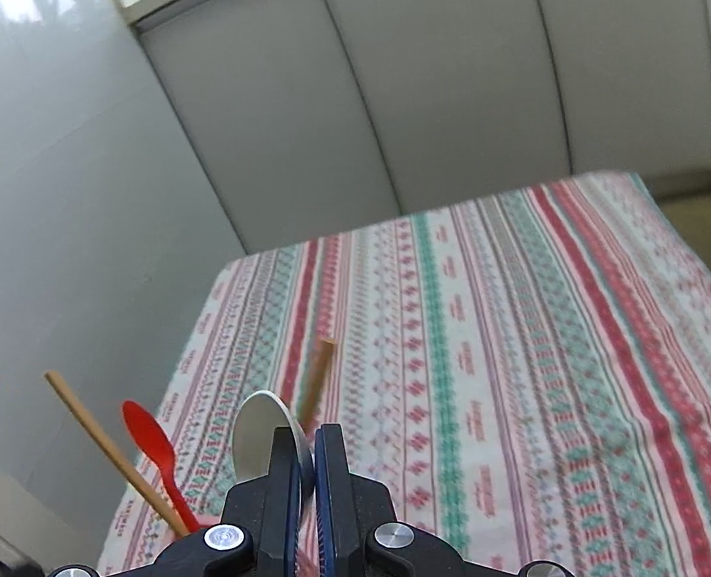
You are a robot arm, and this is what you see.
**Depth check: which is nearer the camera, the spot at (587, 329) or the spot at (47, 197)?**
That's the spot at (587, 329).

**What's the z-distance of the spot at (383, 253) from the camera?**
I'd estimate 54.4 centimeters.

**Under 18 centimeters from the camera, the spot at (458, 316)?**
no

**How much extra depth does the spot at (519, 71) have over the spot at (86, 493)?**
The gap is 35.8 centimeters.

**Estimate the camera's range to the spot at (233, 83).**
It's 85.0 centimeters away.

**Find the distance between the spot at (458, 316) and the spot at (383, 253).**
Somewhere around 15.6 centimeters.

